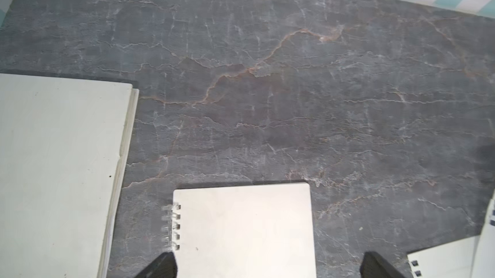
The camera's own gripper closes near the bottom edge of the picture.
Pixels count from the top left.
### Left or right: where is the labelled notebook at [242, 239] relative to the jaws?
Left

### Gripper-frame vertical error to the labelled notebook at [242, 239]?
0.079 metres down

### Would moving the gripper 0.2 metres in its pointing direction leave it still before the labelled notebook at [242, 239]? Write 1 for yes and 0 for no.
0

